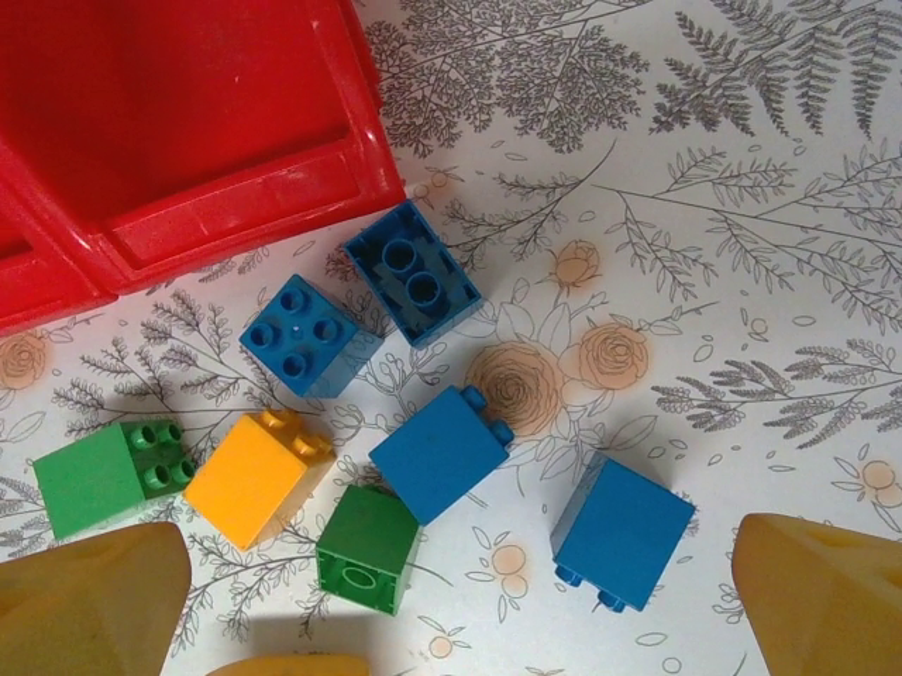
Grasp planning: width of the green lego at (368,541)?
32 mm
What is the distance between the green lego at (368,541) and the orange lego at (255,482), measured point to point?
45 mm
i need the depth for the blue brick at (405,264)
220 mm
